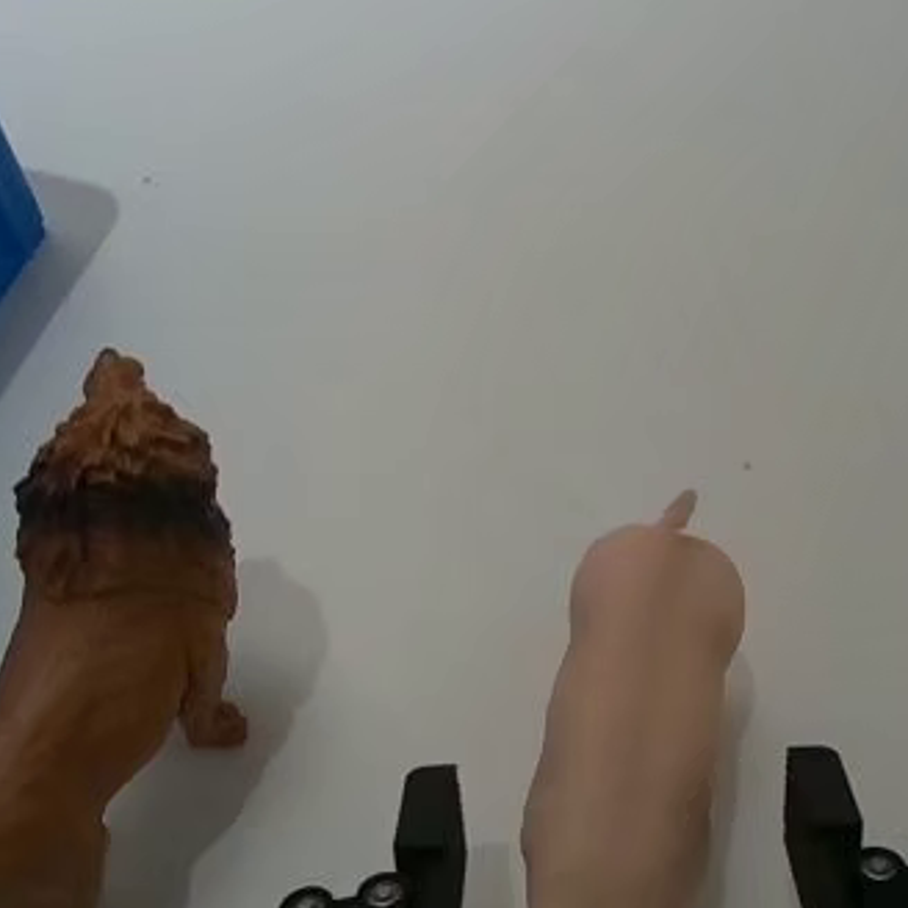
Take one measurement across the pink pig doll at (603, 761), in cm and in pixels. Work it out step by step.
Real size ≈ 2.9 cm
Endpoints: (540, 750), (718, 782)
Size in pixels = √((718 − 540)² + (782 − 750)²) = 181 px
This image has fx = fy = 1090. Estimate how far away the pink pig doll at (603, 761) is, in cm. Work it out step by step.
Distance = focal length × real size ÷ size in pixels = 1090 × 2.9 ÷ 181 = 17.5 cm
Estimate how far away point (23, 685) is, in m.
0.159
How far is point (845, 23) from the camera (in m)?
0.348
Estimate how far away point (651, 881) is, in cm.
16.4
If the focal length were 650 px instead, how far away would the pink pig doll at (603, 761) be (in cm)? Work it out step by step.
Distance = focal length × real size ÷ size in pixels = 650 × 2.9 ÷ 181 = 10.4 cm
